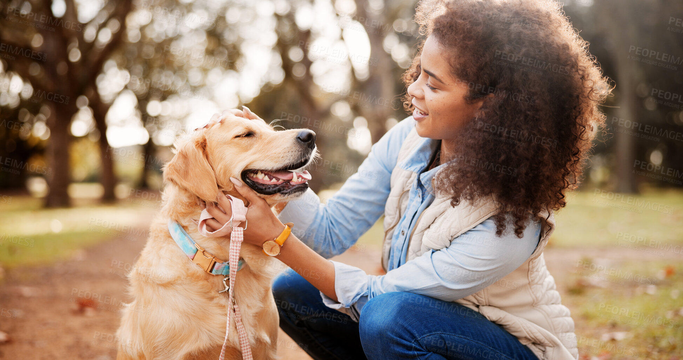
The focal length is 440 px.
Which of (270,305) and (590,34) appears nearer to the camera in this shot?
(270,305)

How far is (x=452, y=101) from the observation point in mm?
2143

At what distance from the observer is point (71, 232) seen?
28.8ft

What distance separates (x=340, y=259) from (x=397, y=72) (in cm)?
1070

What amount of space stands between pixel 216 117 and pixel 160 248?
29.6 inches

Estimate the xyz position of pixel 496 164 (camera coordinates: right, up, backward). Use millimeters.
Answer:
(724, 71, -2076)

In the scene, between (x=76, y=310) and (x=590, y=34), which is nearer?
(x=76, y=310)

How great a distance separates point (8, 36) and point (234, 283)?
42.8 feet

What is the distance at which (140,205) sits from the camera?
1706cm

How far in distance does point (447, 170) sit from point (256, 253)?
104 cm

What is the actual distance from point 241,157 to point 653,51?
65.5ft

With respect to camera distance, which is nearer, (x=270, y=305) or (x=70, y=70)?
(x=270, y=305)

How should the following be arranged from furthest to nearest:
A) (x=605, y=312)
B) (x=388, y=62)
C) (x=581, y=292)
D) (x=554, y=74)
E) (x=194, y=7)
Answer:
(x=194, y=7) → (x=388, y=62) → (x=581, y=292) → (x=605, y=312) → (x=554, y=74)

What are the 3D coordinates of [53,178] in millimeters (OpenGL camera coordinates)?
(-8473, 31, -13039)

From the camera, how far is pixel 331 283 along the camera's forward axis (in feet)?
7.23

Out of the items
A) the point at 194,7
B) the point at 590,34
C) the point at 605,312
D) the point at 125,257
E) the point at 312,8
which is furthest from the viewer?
the point at 590,34

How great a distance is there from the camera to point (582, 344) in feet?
11.6

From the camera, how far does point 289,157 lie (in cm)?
229

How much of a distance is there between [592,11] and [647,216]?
37.7 ft

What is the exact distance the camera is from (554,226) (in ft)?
6.91

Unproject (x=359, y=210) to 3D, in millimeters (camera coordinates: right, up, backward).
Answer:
(109, -190, -2758)

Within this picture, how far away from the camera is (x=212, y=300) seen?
212 centimetres

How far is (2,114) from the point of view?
18828 millimetres
